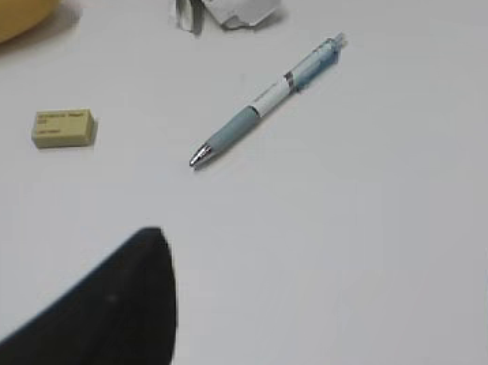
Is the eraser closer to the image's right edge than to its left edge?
no

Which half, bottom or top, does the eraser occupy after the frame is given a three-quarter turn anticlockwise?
top

